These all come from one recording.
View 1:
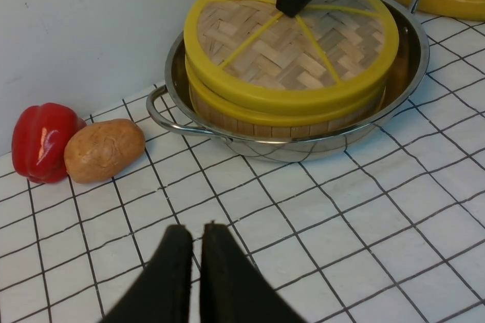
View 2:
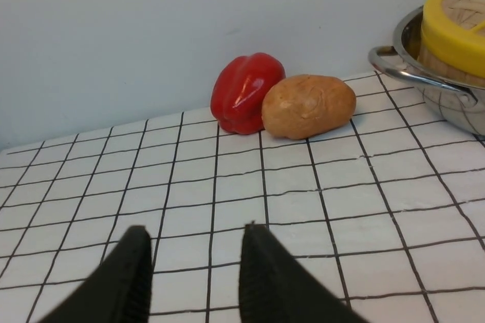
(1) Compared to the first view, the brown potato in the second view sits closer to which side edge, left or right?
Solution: right
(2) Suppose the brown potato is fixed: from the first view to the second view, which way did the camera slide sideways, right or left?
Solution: left
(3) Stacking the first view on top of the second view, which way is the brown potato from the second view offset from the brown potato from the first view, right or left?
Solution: right
